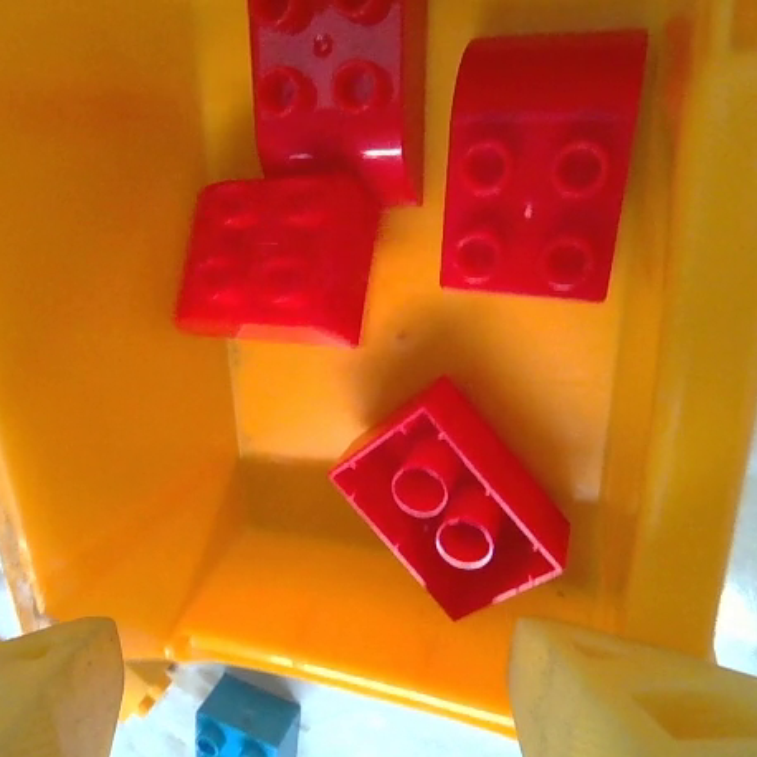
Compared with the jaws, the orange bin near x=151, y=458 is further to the left in the image.
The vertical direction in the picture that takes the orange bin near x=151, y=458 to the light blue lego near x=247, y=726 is down.
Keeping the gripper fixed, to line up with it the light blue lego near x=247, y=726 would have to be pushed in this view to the right.
